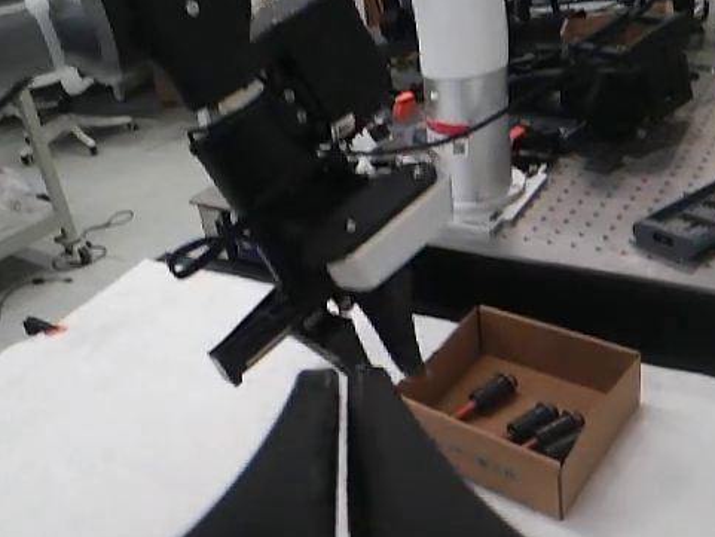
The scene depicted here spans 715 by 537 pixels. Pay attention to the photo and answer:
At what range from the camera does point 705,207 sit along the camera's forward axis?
0.729m

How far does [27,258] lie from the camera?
2.819 m

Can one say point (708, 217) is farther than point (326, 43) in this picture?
Yes

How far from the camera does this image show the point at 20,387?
0.764m

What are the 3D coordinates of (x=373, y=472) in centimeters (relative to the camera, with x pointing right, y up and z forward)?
(0.2, -2.5, 9.0)

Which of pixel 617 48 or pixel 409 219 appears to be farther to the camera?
pixel 617 48

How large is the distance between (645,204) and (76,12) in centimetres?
64.1

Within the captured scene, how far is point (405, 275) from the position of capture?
0.390m

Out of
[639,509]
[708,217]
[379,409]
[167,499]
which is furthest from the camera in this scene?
[708,217]

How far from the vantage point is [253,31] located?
1.143ft

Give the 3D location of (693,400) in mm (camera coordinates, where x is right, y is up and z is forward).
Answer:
(274, -107, 615)

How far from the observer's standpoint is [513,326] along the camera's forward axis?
0.667 metres

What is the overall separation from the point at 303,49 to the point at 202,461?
1.322 feet

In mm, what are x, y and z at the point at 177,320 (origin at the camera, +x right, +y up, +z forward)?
(-206, -59, 836)

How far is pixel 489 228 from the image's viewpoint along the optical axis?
2.581 ft

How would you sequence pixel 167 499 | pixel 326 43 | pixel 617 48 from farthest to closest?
pixel 617 48, pixel 167 499, pixel 326 43

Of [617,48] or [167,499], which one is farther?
[617,48]

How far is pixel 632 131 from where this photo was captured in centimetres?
94.1

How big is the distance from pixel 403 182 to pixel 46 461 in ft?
1.523

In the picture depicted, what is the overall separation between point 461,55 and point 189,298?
1.386 ft

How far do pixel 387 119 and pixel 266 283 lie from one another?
11.12 inches

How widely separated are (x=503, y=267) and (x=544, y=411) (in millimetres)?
193

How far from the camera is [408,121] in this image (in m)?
0.965
